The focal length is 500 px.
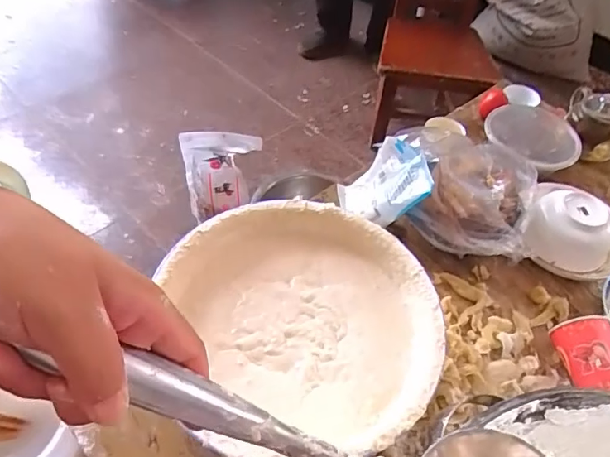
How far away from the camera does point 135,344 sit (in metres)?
0.23

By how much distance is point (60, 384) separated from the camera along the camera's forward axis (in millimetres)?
208

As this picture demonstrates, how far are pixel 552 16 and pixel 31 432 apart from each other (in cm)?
196.0

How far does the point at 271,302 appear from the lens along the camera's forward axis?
55.5 cm

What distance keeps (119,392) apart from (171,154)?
4.338 ft

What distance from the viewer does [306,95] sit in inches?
67.19

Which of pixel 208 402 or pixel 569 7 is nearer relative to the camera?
pixel 208 402

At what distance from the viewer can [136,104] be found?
1742 millimetres

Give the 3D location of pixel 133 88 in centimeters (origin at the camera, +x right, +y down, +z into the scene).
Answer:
(-59.1, -48.4, 174.5)

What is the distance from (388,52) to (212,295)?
1.10m

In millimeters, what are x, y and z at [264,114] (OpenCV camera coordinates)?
(-140, -395, 1744)

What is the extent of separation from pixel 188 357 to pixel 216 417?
3.2 cm

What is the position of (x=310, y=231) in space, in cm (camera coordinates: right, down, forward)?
(0.7, 0.4, 60.9)

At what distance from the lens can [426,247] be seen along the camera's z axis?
72.7 centimetres

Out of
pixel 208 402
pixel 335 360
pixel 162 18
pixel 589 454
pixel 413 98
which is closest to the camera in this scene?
pixel 208 402

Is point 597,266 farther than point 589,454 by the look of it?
Yes

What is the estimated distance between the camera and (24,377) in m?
0.21

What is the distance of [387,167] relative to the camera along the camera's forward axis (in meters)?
0.71

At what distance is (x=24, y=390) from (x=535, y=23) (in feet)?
6.37

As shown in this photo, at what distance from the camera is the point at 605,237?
667 mm

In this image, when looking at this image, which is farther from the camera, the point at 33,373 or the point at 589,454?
the point at 589,454

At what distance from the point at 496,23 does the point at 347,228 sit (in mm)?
1578

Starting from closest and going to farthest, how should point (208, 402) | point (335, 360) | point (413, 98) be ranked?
point (208, 402), point (335, 360), point (413, 98)
